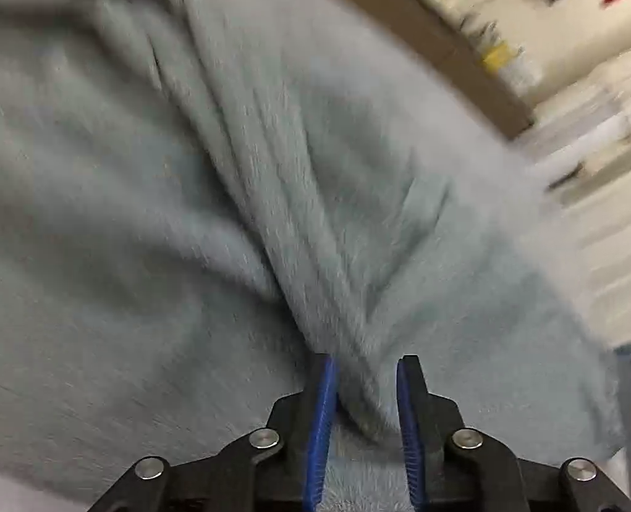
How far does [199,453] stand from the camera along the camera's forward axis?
170 millimetres

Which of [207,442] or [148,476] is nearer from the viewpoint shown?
[148,476]

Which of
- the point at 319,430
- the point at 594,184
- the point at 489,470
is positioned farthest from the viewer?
the point at 594,184

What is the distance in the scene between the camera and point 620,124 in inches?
54.80

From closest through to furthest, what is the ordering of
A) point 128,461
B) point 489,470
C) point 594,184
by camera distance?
point 489,470
point 128,461
point 594,184

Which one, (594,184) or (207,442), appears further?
(594,184)

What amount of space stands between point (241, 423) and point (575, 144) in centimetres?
206.0

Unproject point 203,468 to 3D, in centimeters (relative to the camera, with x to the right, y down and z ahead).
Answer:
(-2.6, 4.7, 7.4)

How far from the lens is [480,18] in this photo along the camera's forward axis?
1.525 m

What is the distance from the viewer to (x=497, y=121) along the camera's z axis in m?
1.669

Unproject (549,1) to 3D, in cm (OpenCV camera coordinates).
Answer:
(109.1, -129.4, 131.8)

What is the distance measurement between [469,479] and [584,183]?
2.232 metres

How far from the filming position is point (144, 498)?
60mm

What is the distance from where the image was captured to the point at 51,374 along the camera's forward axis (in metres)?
0.143

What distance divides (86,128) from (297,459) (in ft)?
0.720

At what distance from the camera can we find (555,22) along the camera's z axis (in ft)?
4.665

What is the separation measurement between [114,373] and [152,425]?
31 mm

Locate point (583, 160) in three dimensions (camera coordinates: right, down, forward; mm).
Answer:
(1417, -538, 1650)

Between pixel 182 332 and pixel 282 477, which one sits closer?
pixel 282 477

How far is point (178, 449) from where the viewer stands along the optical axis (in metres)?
0.164

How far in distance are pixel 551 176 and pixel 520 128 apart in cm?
35.7

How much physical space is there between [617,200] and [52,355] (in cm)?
223.0

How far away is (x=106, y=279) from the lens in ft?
0.582
